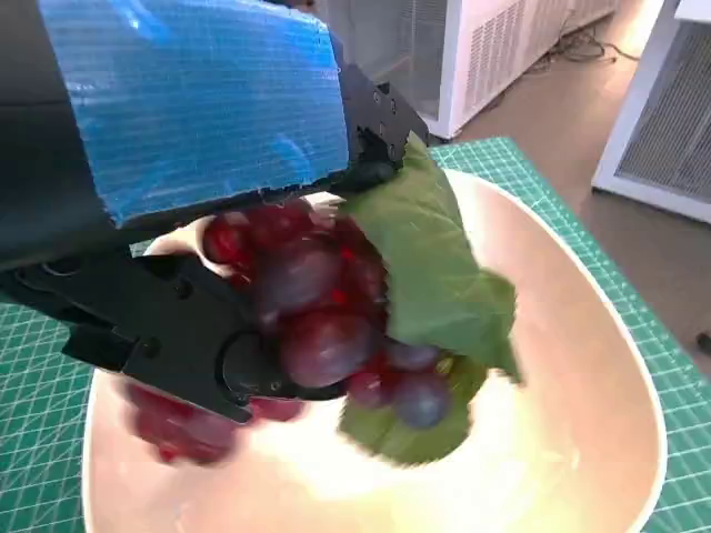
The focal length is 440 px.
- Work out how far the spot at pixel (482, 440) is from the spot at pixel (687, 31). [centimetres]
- 145.5 centimetres
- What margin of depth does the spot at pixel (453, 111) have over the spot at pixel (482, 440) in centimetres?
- 158.8 centimetres
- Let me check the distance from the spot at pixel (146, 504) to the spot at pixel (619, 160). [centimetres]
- 170.1 centimetres
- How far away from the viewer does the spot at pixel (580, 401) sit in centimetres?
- 20.4 centimetres
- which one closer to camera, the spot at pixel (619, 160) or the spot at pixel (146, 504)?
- The spot at pixel (146, 504)
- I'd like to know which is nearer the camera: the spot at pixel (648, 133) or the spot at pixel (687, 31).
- The spot at pixel (687, 31)
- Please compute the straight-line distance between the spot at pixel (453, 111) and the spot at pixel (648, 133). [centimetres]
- 71.2 centimetres
